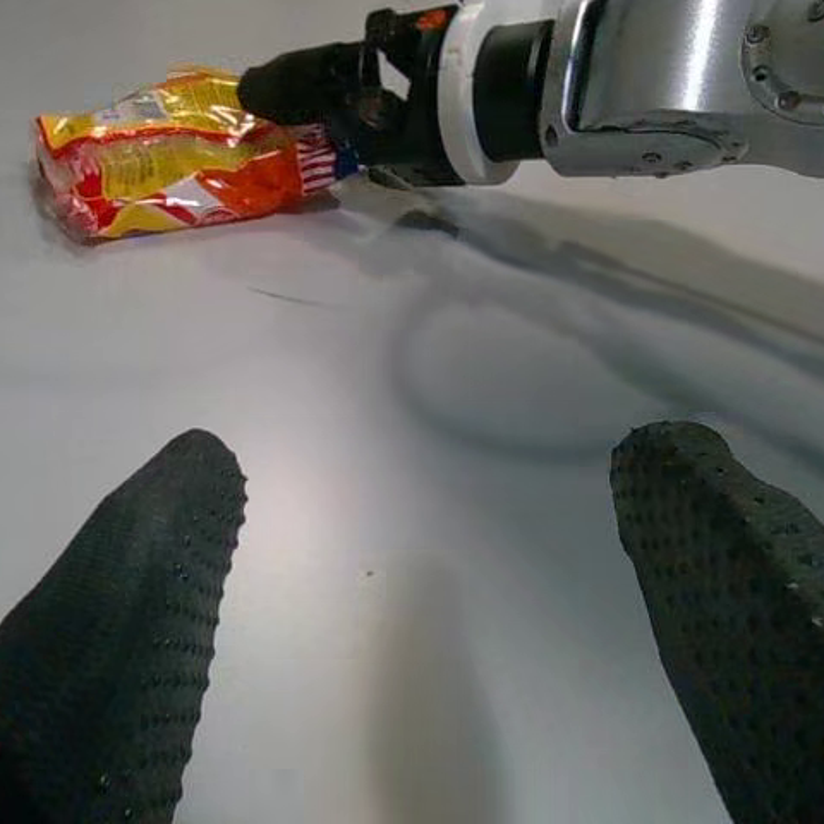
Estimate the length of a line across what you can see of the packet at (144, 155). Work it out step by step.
Actual span ~ 10.2 cm
Edge pixels: (40, 173), (306, 128)
Span in the image = sqrt((306 - 40)**2 + (173 - 128)**2) = 270 px
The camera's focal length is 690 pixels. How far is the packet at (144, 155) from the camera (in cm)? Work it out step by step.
Depth = focal length * actual span / span in the image = 690 * 10.2 / 270 = 26.1 cm
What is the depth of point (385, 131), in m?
0.253
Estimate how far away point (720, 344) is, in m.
0.221
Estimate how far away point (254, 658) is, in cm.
13.6
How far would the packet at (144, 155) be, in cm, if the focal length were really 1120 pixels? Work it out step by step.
Depth = focal length * actual span / span in the image = 1120 * 10.2 / 270 = 42.3 cm
